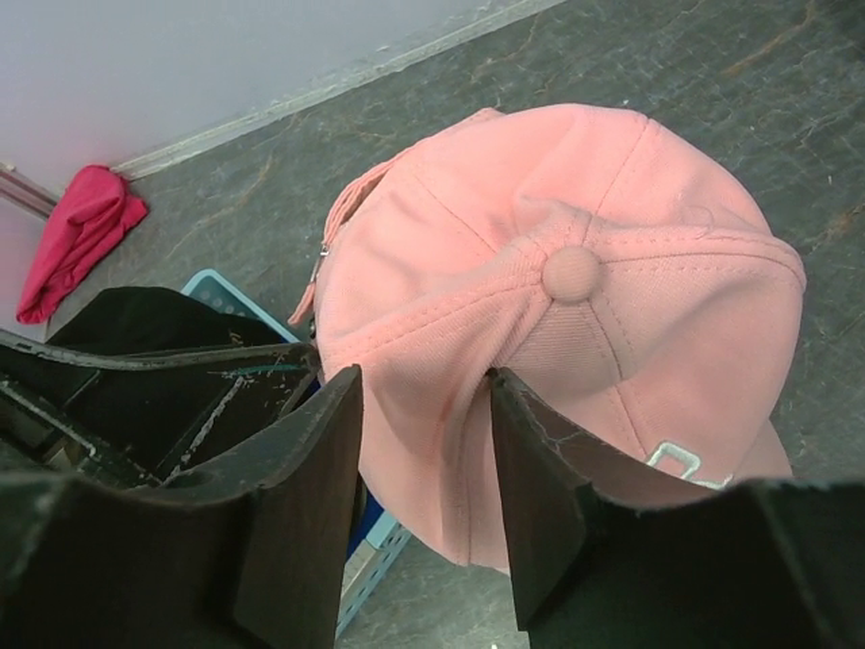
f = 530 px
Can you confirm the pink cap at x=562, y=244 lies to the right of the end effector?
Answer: yes
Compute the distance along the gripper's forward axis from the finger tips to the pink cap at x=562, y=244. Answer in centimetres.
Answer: 3.0
